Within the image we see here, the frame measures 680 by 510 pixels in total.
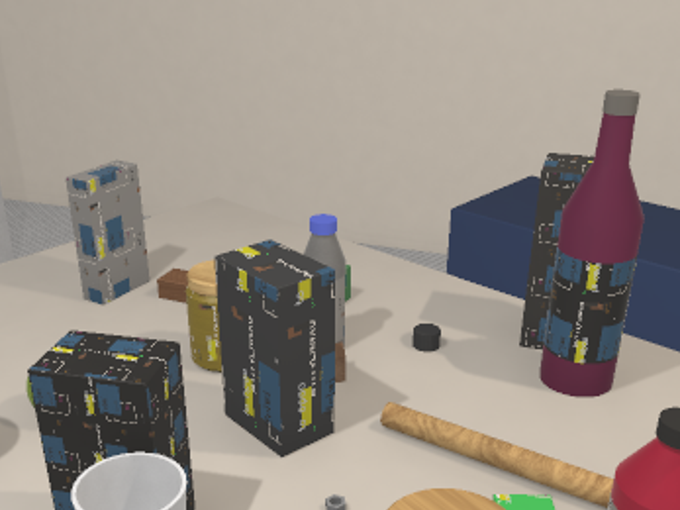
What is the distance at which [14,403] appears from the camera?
843 mm

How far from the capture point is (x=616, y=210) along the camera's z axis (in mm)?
795

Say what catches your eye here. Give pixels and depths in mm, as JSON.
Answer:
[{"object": "bottle", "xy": [594, 261], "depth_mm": 809}, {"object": "box", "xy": [277, 344], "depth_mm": 716}]

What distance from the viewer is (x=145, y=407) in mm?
579

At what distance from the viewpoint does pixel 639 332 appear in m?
1.804

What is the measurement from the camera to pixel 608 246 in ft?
2.629

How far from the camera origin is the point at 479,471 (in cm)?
74.6

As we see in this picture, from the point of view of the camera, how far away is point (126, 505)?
58.4 centimetres

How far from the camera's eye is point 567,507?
0.702m
